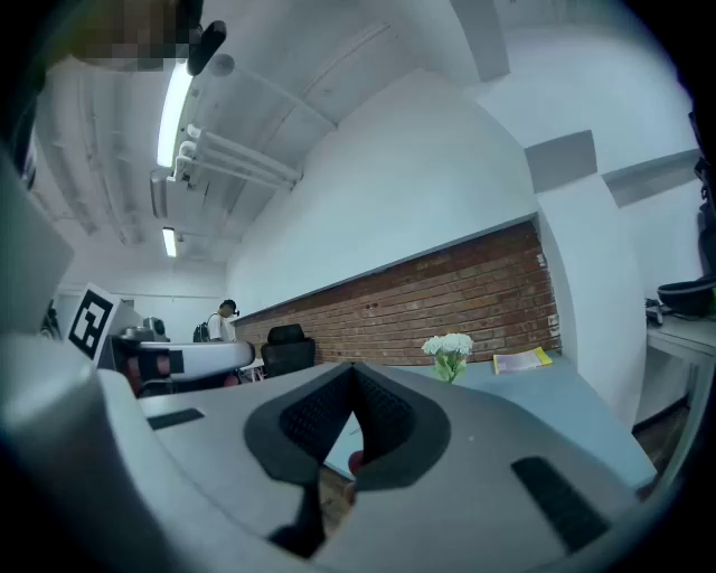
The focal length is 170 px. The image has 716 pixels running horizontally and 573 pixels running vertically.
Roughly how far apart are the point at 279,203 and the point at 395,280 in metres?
2.00

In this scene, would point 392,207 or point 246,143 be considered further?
point 246,143

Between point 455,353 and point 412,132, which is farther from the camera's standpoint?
point 412,132

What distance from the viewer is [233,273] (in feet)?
11.92

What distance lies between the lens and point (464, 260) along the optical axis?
0.85 meters

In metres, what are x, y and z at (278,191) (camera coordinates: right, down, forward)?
(-1.166, -1.330, 2.227)

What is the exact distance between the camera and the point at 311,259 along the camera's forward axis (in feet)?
4.99

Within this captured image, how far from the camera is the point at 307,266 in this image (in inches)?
61.18

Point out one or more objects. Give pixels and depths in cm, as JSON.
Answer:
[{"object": "white flowers", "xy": [448, 347], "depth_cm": 43.5}]

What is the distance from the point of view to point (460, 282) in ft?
2.83

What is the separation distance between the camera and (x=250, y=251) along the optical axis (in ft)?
9.21

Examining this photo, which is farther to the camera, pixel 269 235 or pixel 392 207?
pixel 269 235

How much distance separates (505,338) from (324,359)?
1439 mm

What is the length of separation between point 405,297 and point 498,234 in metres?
0.66

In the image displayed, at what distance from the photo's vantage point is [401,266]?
1.10 meters

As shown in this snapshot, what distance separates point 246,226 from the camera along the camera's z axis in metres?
3.00

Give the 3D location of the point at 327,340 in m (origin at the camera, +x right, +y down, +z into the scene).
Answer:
(-0.270, 0.560, 1.518)

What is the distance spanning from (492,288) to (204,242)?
16.568 feet
